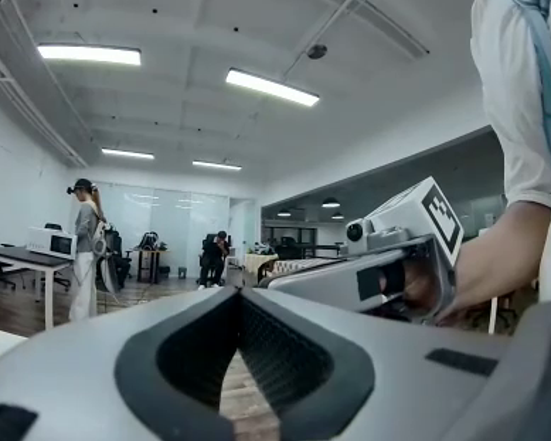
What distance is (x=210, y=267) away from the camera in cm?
476.7

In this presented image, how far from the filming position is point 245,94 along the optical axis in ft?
11.37

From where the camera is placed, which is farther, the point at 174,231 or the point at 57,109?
the point at 174,231

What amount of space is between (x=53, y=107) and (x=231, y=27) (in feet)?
12.10

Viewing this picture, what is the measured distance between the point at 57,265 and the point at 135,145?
4.55 meters

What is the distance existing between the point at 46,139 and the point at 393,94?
21.188 ft

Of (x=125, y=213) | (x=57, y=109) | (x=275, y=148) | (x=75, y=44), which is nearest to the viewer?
(x=75, y=44)

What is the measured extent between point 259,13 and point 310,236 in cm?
582.2

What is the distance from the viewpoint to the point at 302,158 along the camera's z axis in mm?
4759

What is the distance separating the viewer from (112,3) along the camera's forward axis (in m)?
1.23

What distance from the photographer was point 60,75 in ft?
6.61

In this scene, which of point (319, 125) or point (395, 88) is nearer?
point (395, 88)

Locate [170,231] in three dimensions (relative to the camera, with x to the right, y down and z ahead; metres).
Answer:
(-2.689, 0.352, 5.136)

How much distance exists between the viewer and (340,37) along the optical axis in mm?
2187

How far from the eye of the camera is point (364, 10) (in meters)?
1.67

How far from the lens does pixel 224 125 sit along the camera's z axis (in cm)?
457.1

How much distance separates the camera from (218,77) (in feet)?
9.70

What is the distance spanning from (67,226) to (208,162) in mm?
4017

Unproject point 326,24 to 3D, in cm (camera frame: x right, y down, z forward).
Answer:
(56.3, -179.2, 152.5)

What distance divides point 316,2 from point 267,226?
5131 mm

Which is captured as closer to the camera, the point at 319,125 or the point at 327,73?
the point at 327,73

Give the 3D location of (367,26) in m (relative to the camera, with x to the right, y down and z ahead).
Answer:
(1.182, -2.170, 1.840)

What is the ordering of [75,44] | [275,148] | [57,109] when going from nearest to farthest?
[75,44]
[57,109]
[275,148]
